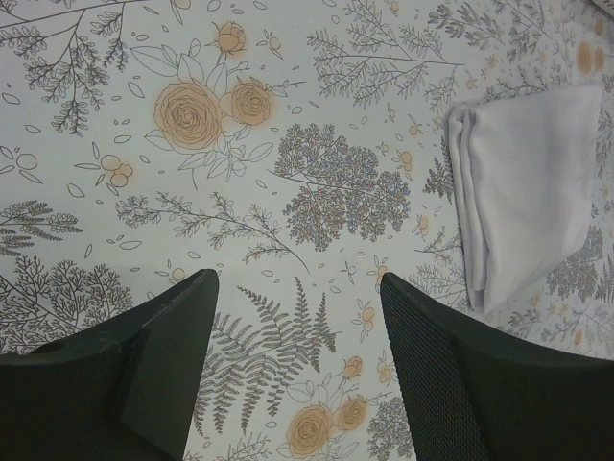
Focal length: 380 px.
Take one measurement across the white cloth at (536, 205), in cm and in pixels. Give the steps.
Actual size ≈ 19.4 cm
Edges: (522, 97), (545, 274)
Size in pixels = sqrt((545 - 522)^2 + (274 - 97)^2) = 178 px
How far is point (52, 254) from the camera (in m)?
0.19
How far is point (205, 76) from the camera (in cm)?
22.1
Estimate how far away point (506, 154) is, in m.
0.35
